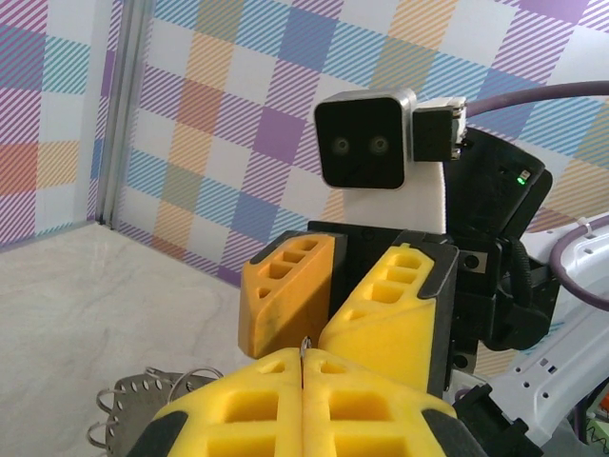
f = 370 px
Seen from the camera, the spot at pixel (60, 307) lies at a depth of 537 mm.
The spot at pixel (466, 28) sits 591 mm from the camera.
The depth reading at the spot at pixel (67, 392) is 420 mm.
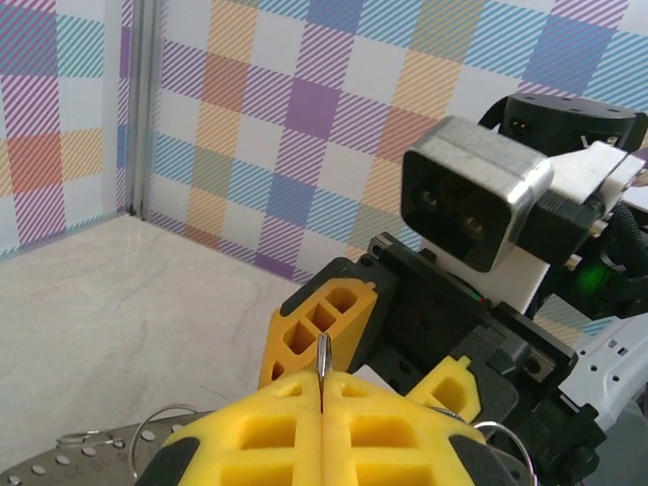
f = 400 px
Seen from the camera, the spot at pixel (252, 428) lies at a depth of 71 mm.
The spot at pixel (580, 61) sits 559 mm from the camera.
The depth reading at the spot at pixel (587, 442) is 372 mm.
